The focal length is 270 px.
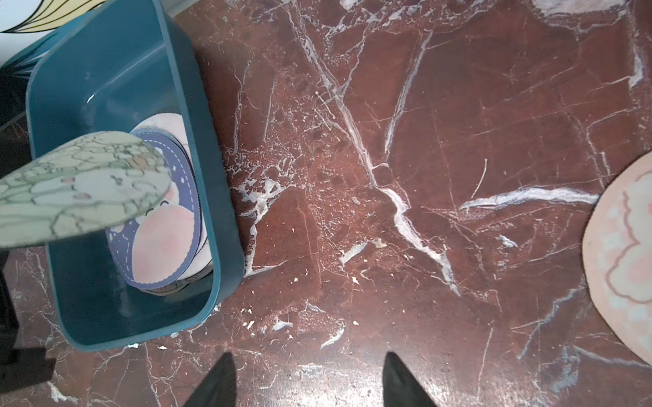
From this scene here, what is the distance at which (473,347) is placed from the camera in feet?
0.812

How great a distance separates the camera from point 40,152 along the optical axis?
32.9cm

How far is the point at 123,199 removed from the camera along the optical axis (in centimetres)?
20.2

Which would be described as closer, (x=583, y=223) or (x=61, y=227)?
(x=61, y=227)

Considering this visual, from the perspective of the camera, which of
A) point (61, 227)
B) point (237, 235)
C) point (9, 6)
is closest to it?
point (61, 227)

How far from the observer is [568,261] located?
234mm

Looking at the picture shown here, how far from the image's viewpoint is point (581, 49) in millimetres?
240

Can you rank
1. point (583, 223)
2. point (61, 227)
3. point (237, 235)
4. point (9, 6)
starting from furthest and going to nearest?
point (9, 6) > point (237, 235) > point (583, 223) > point (61, 227)

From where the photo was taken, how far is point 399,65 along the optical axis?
278 mm

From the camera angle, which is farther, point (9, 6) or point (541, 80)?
point (9, 6)

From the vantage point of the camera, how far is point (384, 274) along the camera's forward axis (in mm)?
271

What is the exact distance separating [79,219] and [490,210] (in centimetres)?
31.8

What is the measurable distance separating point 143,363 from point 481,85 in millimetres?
505

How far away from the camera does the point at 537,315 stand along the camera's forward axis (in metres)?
0.237

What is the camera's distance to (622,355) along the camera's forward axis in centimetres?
22.1

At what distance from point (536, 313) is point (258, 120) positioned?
0.321 metres

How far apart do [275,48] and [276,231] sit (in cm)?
19.9

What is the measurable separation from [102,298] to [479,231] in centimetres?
46.0

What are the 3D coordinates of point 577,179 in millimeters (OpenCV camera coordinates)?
(202, -18, 235)

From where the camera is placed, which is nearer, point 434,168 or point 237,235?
point 434,168

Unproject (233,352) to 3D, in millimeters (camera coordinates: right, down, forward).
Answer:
(-113, 167, 313)

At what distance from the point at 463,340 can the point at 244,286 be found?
0.230m

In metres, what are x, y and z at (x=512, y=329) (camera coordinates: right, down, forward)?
(0.158, 0.100, 0.241)
